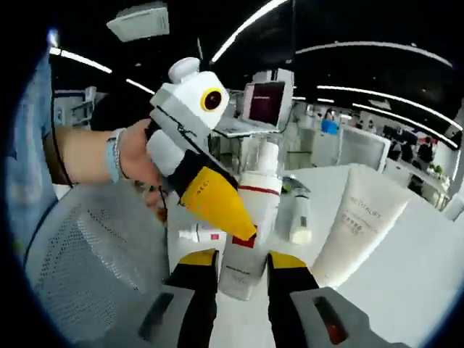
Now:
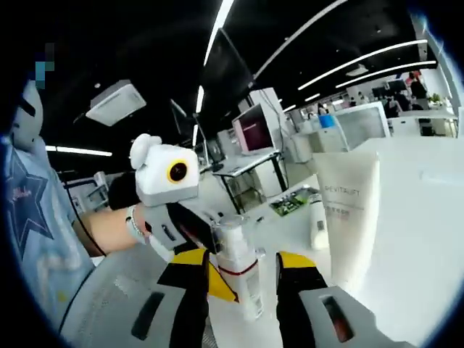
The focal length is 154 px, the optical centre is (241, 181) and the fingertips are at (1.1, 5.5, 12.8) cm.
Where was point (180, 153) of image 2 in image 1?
[219, 87]
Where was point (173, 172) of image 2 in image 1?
[208, 99]
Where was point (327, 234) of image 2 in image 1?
[313, 234]
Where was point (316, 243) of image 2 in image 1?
[295, 237]
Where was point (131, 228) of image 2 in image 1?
[110, 158]
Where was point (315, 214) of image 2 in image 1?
[298, 208]
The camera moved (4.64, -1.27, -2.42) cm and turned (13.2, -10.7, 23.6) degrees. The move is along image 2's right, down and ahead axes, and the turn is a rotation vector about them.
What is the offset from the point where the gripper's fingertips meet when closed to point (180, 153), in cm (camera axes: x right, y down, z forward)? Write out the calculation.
In image 1: (219, 87)
Lens distortion: noticeable, but triangulation still works here
Corrected for the turn = (219, 87) rotated by (-13.2, 10.7, -23.6) degrees = (223, 140)
Disparity in x = 223 − 180 = 43 px
Pixels from centre = 223 − 241 = -18 px
Depth = (focal length × move right − pixels from centre × move ahead) ÷ disparity = (154 × 4.64 − (-18) × (-2.42)) ÷ 43 = (714.56 − 43.56) ÷ 43 = 671 ÷ 43 = 15.6 cm
Right of the camera ≈ -6.6 cm
Down from the camera ≈ -3.1 cm
From the fingertips = (right, down, depth) − fingertips = (-6.6, -3.1, 15.6) − (1.1, 5.5, 12.8) = (-7.7, -8.6, 2.8) cm
Would the fingertips close on that exact spot? no
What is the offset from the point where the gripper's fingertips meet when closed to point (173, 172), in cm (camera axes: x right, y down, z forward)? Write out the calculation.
In image 1: (208, 99)
Lens distortion: noticeable, but triangulation still works here
Corrected for the turn = (208, 99) rotated by (-13.2, 10.7, -23.6) degrees = (218, 153)
Disparity in x = 218 − 173 = 45 px
Pixels from centre = 218 − 241 = -23 px
Depth = (focal length × move right − pixels from centre × move ahead) ÷ disparity = (154 × 4.64 − (-23) × (-2.42)) ÷ 45 = (714.56 − 55.66) ÷ 45 = 658.9 ÷ 45 = 14.6 cm
Right of the camera ≈ -6.9 cm
Down from the camera ≈ -0.9 cm
From the fingertips = (right, down, depth) − fingertips = (-6.9, -0.9, 14.6) − (1.1, 5.5, 12.8) = (-8.0, -6.4, 1.8) cm
Would the fingertips close on that exact spot? no
